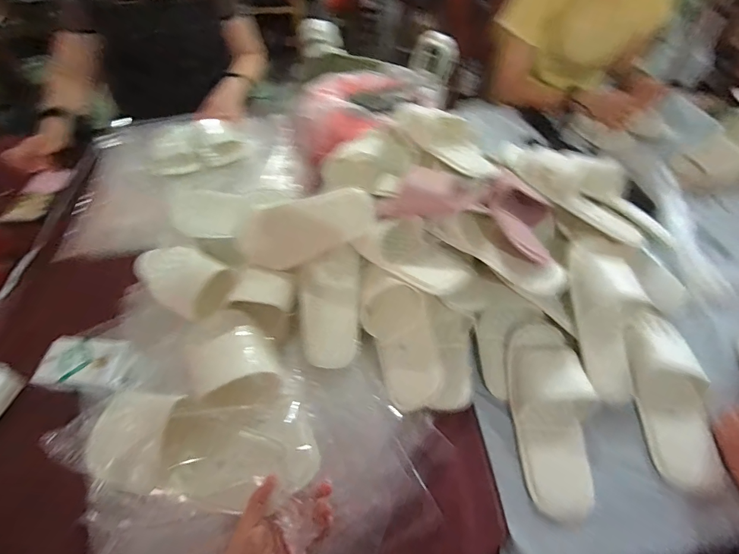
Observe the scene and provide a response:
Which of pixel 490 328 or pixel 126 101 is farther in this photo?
pixel 126 101

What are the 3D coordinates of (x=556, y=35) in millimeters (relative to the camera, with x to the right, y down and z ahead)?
(466, -600, 945)

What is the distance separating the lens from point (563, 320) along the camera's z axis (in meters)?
0.564

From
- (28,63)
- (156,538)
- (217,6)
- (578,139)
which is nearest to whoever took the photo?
(156,538)

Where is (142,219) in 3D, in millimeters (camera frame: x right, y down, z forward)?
(-413, -105, 692)

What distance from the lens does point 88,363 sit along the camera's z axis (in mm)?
523

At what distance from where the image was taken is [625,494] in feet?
1.561

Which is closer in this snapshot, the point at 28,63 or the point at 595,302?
the point at 595,302

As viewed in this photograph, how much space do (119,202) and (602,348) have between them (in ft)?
2.690

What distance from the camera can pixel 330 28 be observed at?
3.905ft

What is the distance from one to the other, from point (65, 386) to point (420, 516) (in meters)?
0.492

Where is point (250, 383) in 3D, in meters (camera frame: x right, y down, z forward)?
(-0.153, 0.137, 0.488)

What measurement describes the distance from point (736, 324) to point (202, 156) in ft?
3.304

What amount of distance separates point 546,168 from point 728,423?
0.430 meters

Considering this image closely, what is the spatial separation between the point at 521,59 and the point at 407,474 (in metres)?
0.998

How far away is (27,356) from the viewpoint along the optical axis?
61.8 centimetres

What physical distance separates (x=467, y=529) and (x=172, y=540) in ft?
1.139

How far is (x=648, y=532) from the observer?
45.7 centimetres

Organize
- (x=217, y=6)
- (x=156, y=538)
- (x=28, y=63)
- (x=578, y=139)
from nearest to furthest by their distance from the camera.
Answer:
(x=156, y=538)
(x=578, y=139)
(x=217, y=6)
(x=28, y=63)

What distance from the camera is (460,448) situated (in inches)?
19.72

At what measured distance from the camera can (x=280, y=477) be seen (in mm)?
432

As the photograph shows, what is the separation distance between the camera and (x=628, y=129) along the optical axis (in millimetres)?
869

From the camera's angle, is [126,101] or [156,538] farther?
[126,101]
